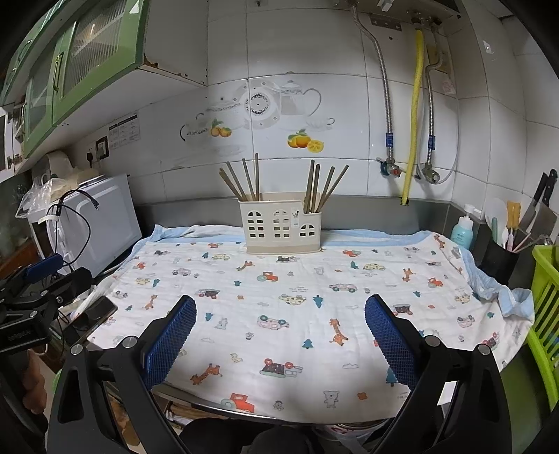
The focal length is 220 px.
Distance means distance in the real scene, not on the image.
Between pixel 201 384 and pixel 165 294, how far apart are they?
0.24m

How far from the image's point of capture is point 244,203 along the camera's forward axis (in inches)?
19.26

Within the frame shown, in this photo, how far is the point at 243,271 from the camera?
485 millimetres

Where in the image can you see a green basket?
[545, 314]

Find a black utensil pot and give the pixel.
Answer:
(498,258)

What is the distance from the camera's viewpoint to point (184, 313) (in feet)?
0.31

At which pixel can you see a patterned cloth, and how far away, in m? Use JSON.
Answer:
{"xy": [296, 304], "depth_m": 0.384}

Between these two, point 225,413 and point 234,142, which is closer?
point 225,413

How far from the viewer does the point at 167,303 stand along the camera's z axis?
0.39 metres

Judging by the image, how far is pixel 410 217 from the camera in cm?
58.1

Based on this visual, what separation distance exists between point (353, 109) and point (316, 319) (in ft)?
1.74

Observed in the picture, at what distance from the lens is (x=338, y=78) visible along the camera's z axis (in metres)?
0.45

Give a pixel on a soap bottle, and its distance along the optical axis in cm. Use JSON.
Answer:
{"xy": [462, 232], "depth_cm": 41.9}

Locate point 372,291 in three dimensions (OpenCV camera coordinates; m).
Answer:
(0.188, 0.108, 0.393)

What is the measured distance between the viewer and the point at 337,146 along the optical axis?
0.54m

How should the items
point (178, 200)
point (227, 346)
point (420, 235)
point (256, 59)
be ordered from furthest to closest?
point (178, 200) → point (420, 235) → point (256, 59) → point (227, 346)

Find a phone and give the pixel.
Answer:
[91,316]

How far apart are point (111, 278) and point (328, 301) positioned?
53.3cm

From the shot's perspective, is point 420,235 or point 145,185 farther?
point 145,185

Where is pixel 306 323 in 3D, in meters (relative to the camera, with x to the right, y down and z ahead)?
(0.046, 0.144, 0.340)

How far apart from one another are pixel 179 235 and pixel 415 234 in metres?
0.76

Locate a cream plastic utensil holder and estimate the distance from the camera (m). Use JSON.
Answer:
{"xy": [281, 227], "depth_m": 0.511}

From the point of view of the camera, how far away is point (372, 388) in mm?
216
